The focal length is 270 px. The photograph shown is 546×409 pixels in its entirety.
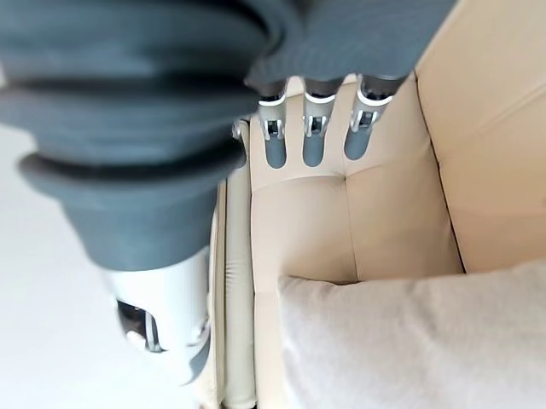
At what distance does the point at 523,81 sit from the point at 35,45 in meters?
0.47

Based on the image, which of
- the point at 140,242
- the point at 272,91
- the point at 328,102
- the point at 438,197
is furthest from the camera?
the point at 438,197

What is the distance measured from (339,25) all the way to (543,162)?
1.316ft

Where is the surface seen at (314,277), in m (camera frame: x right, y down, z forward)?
(0.103, 0.115, 0.517)

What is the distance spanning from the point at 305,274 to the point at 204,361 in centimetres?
43.5

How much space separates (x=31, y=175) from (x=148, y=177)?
0.091ft

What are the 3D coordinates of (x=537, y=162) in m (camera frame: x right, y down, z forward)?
(0.326, -0.065, 0.314)

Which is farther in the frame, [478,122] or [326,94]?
[478,122]

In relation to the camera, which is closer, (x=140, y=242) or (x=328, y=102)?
(x=140, y=242)

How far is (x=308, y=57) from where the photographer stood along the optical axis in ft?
0.22

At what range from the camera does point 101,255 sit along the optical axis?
6.8 centimetres

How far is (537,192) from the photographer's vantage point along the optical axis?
12.41 inches

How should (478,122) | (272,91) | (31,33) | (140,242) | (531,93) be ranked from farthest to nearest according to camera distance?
(478,122), (531,93), (272,91), (140,242), (31,33)

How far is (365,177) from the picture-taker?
0.51 metres

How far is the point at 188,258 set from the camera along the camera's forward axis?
0.08m

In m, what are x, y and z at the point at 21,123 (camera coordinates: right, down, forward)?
(-0.047, -0.019, 0.053)

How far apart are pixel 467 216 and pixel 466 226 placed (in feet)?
0.05

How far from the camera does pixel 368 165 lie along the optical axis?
51.6 centimetres

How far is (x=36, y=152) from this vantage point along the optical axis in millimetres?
61

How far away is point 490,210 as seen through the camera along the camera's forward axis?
0.38 metres

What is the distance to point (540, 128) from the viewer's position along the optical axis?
1.008 feet

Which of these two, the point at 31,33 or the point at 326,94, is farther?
the point at 326,94
